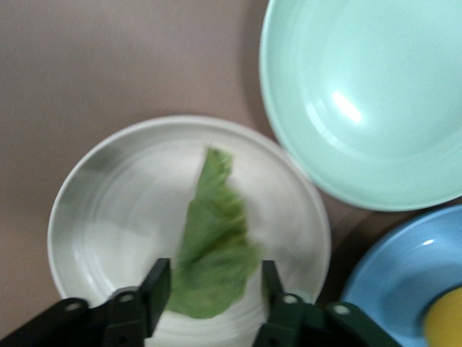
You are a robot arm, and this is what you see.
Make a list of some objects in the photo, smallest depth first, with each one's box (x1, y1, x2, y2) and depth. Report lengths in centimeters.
- mint green bowl: [260, 0, 462, 211]; 18.8 cm
- green lettuce leaf: [167, 147, 261, 319]; 19.8 cm
- white plate: [48, 116, 330, 347]; 19.9 cm
- blue bowl: [342, 205, 462, 347]; 22.1 cm

